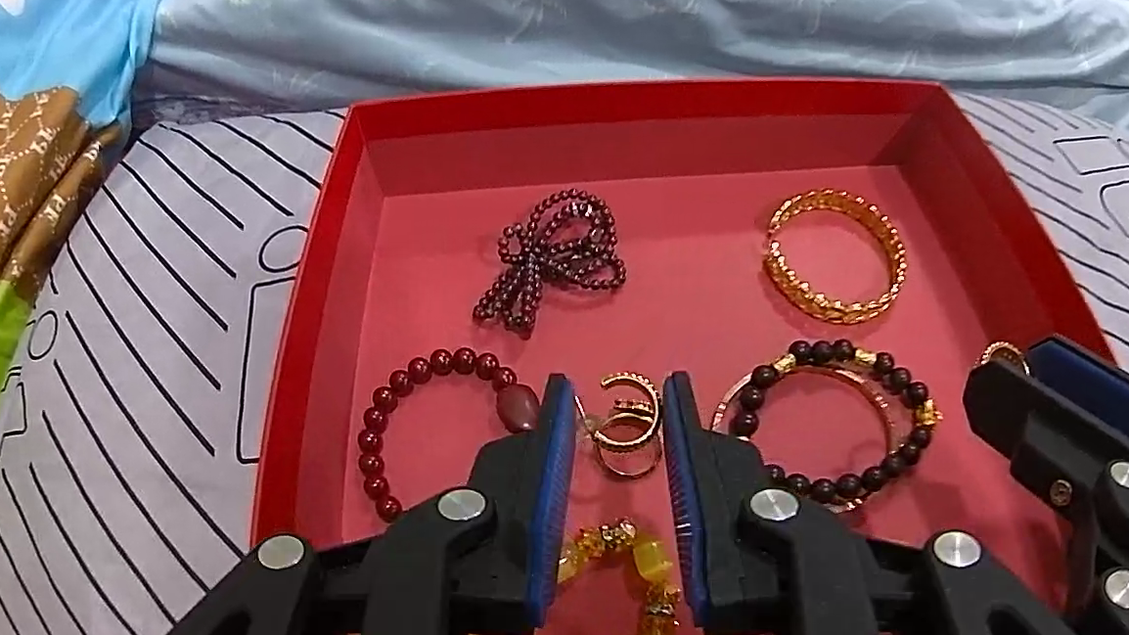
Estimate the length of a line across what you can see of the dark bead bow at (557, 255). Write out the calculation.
Actual span ≈ 5.5 cm
Opposite edges: (481, 295), (615, 225)
Span in pixels = √((615 - 481)² + (295 - 225)²) = 151 px
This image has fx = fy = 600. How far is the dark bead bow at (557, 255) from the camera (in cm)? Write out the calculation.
Depth = focal length × actual span / span in pixels = 600 × 5.5 / 151 = 21.9 cm
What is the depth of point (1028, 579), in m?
0.14
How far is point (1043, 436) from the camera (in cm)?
8.7
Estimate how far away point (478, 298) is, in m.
0.20
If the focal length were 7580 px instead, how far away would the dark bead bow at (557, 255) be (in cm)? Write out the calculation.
Depth = focal length × actual span / span in pixels = 7580 × 5.5 / 151 = 276.1 cm
